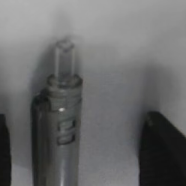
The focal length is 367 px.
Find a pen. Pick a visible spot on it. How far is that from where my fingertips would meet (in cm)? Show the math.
Where the fingertips would meet: pixel (72, 123), depth ≈ 12.1 cm
Pen: pixel (61, 159), depth ≈ 11.5 cm
Forward = object depth − fingertip depth = 11.5 − 12.1 = -0.6 cm
Right of the fingertips ≈ -0.4 cm
Down from the fingertips ≈ 1.0 cm
Total distance = √(forward² + right² + down²) = √((-0.6)² + (-0.4)² + 1.0²) = 1.2 cm
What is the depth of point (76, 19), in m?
0.11
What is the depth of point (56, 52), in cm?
11.0
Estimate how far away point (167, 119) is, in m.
0.11
